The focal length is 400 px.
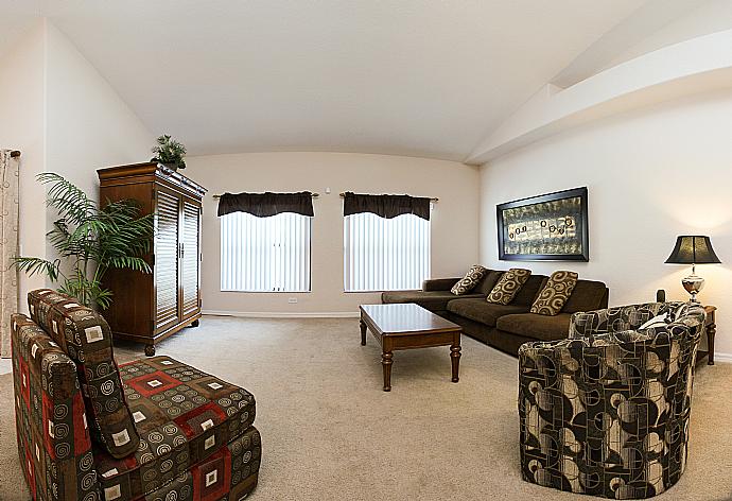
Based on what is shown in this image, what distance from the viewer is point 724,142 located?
3.69 m

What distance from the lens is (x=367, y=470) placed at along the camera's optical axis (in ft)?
6.36

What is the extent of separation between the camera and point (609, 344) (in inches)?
66.9

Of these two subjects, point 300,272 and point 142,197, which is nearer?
point 142,197

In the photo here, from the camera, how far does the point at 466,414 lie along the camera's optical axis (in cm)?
259

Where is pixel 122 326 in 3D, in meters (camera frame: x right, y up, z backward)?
(-2.47, -0.77, -4.04)

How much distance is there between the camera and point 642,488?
171cm

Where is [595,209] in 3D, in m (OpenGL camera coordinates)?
(2.69, 0.48, -4.66)

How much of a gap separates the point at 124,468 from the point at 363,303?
5203 mm

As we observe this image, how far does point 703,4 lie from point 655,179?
1.63 meters

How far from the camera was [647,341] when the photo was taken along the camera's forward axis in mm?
1674

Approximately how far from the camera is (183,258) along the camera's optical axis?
4742mm

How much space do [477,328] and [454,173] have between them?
316cm

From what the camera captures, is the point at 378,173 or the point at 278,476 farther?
the point at 378,173

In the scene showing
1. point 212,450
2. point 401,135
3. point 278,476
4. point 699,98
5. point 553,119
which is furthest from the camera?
point 401,135

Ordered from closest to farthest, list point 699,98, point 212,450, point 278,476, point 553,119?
point 212,450 → point 278,476 → point 699,98 → point 553,119

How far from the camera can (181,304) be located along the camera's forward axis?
4.72m

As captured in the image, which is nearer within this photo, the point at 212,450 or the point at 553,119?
the point at 212,450

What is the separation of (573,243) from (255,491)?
4520mm

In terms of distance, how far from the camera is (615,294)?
14.6 feet

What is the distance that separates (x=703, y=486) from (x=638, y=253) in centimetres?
300

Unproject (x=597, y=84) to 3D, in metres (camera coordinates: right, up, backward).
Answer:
(2.43, 1.74, -4.18)

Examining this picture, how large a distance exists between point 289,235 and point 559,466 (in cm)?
526
